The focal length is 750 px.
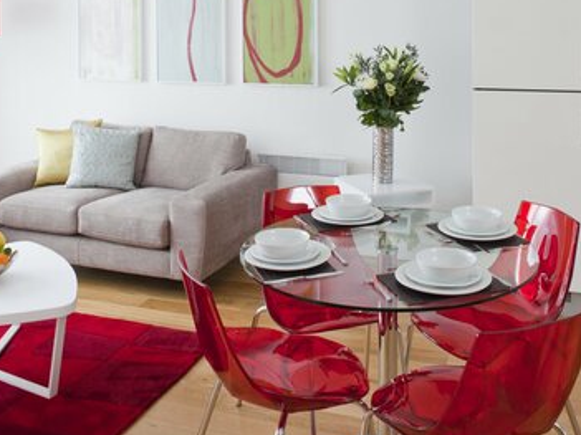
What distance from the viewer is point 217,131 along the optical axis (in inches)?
207

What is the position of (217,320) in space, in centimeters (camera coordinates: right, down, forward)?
(-18, 26, 193)

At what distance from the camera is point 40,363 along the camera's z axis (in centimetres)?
354

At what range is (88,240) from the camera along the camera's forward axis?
4597 mm

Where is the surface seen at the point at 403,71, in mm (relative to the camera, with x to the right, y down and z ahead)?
(545, -705, 3614)

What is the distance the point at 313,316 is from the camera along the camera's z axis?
2718 mm

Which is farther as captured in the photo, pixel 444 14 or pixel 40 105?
pixel 40 105

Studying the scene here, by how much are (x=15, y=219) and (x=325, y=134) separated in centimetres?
206

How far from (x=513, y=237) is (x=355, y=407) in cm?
107

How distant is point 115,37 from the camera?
557 cm

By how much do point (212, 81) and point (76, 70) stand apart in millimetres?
1175

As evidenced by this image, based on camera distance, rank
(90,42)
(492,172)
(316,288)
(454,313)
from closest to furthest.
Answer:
(316,288)
(454,313)
(492,172)
(90,42)

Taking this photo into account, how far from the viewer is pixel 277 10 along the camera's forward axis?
5.02 meters

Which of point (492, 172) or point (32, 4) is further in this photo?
point (32, 4)

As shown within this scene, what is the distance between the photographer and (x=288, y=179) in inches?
206

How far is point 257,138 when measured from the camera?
17.3 ft

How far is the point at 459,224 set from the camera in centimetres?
254

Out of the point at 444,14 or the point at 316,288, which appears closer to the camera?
the point at 316,288

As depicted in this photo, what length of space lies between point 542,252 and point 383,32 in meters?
2.50

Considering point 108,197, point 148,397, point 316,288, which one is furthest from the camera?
point 108,197

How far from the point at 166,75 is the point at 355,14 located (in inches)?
57.8

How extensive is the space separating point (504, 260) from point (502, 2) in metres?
2.14

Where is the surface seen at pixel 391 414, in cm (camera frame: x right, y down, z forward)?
(26, 51, 197)
